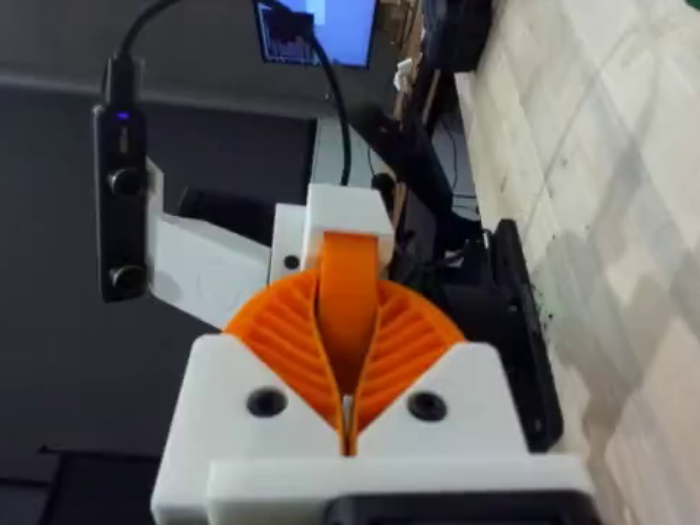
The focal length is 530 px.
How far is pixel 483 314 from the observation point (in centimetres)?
41.4

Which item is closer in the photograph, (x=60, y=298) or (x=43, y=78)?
(x=60, y=298)

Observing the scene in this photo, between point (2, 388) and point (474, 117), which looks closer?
point (474, 117)

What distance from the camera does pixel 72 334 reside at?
2.47 metres

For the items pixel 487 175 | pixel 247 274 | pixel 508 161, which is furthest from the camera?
pixel 487 175

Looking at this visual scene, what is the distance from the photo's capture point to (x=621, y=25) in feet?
1.11

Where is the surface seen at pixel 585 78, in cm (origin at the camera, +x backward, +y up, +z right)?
(-37.8, 13.0, 16.5)

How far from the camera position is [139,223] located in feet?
1.05

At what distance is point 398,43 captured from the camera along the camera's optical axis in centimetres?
204.0

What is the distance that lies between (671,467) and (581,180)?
190 millimetres

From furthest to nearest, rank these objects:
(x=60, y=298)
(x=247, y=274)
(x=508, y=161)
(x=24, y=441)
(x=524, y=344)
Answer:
(x=60, y=298), (x=24, y=441), (x=508, y=161), (x=524, y=344), (x=247, y=274)

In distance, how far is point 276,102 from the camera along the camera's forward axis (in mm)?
3464

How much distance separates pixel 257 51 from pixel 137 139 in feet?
10.31

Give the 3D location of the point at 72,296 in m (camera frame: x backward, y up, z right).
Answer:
(-2.585, -0.169, -1.373)

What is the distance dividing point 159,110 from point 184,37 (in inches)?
20.43

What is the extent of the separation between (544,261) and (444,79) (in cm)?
106.8

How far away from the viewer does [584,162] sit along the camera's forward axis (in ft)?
1.21

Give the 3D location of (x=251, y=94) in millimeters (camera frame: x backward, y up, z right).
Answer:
(-3427, 1097, -641)

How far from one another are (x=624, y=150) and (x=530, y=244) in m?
0.13

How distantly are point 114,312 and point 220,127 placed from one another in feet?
4.58

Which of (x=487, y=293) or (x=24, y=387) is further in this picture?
(x=24, y=387)

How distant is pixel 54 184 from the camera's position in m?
2.99

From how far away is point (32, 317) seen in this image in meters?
2.50
